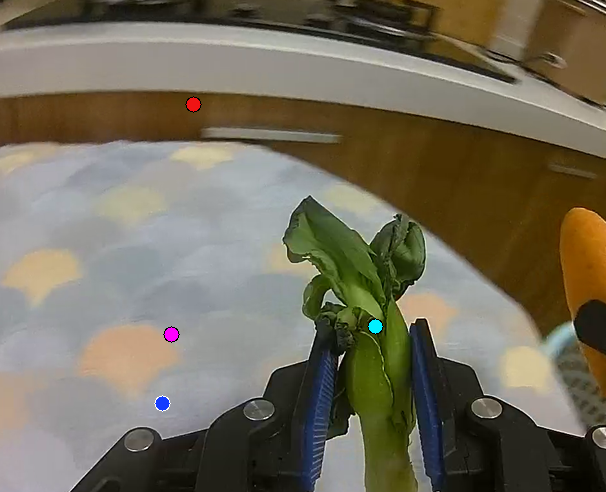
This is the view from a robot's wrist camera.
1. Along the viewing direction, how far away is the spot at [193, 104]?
0.368 meters from the camera.
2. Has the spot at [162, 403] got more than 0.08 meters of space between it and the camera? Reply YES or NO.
YES
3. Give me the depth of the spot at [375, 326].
Around 0.108 meters.
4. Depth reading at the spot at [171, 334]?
Roughly 0.221 meters from the viewpoint.
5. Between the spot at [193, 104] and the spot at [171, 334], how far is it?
About 0.242 meters.
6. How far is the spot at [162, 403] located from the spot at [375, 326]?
Approximately 0.139 meters.
